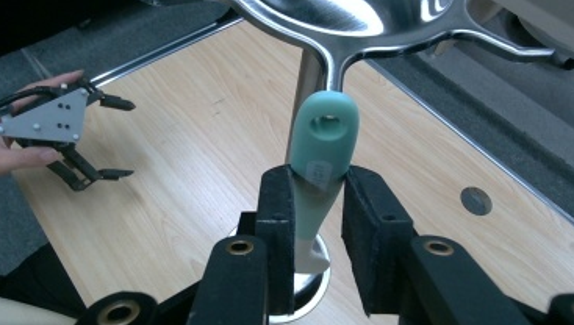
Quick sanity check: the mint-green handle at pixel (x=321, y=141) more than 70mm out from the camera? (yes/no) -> Yes.
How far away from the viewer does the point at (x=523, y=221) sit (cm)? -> 50.7cm.
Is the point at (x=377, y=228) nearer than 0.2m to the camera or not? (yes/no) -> Yes.
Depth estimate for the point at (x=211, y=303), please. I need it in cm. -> 5.5cm.
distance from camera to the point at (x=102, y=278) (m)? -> 0.423m.
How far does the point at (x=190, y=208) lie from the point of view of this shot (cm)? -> 48.1cm.
